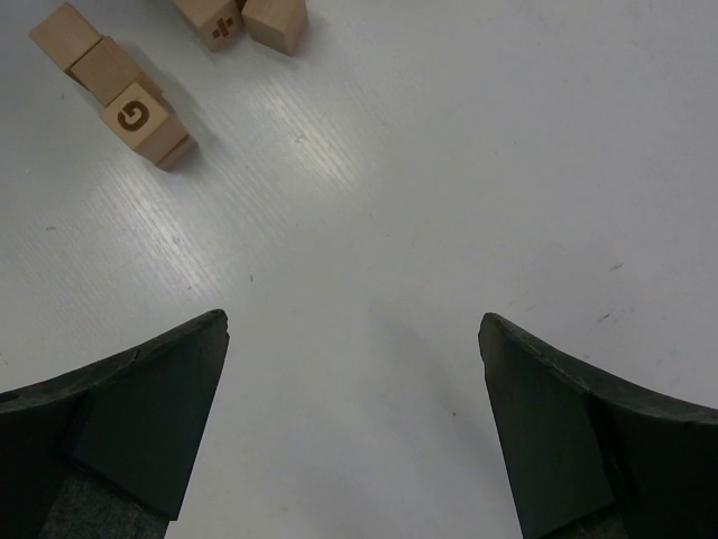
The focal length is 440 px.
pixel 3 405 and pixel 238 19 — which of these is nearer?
pixel 3 405

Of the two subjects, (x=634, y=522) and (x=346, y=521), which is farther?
(x=346, y=521)

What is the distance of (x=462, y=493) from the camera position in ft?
0.966

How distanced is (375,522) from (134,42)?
0.362 metres

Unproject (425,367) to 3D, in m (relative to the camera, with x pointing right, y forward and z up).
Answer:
(0.039, 0.296, -0.067)

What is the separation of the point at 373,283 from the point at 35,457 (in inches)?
9.35

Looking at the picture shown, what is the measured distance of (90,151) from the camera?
292 mm

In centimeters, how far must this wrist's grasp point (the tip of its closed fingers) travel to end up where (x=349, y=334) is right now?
14.8

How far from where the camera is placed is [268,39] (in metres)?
0.286

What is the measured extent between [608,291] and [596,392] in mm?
253

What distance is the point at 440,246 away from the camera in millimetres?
299

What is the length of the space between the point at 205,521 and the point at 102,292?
166 mm

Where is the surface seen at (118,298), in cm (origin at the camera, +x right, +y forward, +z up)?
(-16.6, 29.0, -2.1)

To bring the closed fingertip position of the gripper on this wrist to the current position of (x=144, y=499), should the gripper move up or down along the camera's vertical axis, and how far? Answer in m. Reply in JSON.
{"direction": "down", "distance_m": 0.033}

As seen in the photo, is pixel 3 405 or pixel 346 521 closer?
pixel 3 405

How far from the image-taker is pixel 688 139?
307 millimetres

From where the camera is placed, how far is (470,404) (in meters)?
0.296

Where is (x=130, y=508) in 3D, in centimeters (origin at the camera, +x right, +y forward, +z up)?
(-5.0, 9.2, -5.1)

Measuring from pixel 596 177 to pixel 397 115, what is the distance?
0.144 metres

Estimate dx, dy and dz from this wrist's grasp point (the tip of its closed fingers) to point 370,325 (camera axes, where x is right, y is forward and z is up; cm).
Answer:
(0.7, 14.6, -2.0)

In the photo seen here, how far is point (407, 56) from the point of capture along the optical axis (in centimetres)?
30.2

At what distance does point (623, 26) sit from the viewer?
0.308 metres

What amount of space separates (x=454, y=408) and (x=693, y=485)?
251 millimetres

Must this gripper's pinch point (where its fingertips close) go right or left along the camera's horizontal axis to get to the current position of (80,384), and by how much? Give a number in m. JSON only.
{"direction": "left", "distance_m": 0.050}

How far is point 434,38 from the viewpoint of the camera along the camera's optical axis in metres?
0.303
